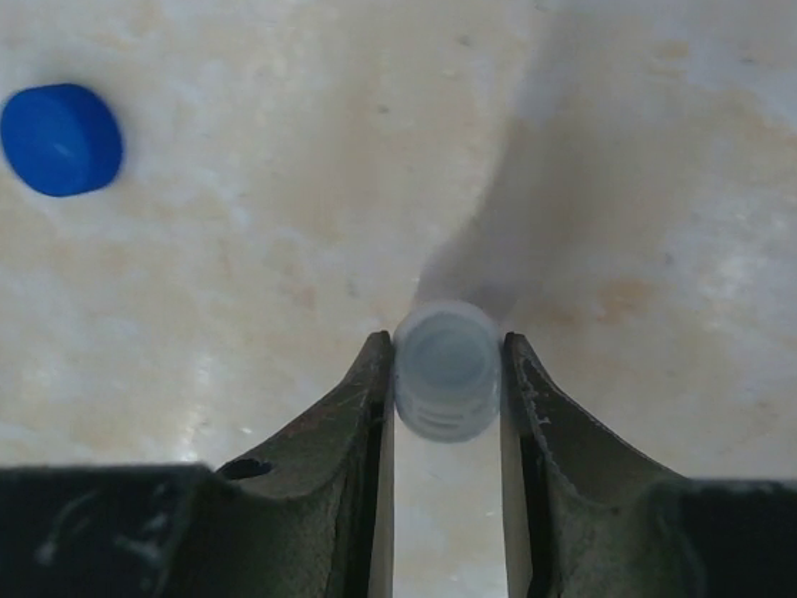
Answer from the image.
Question: If you scanned the image starting at its left edge, which would you reach last, the dark blue cap at <62, 139> or the small white cap at <446, 373>?
Answer: the small white cap

Question: If this photo were turned upside down, would the dark blue cap at <62, 139> show up to the right or left of the small white cap at <446, 373>?
Answer: right

